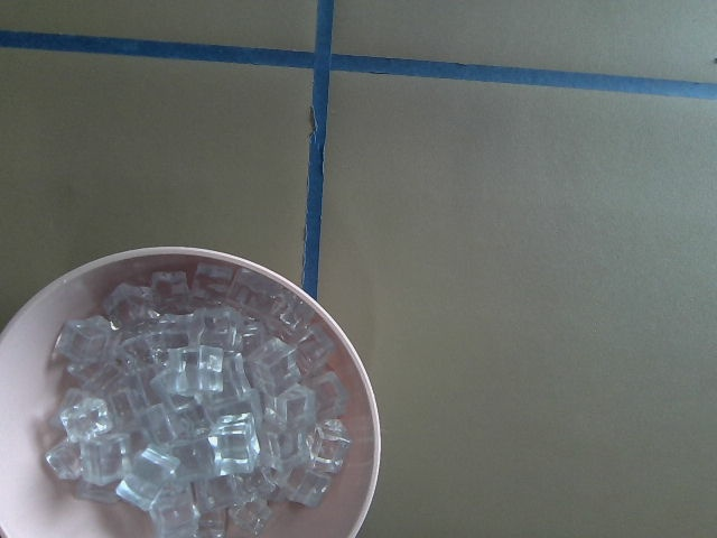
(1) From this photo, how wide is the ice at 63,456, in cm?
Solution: Edge to edge, the ice at 63,456 spans 1.8 cm.
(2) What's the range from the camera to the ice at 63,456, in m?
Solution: The estimated depth of the ice at 63,456 from the camera is 0.296 m.
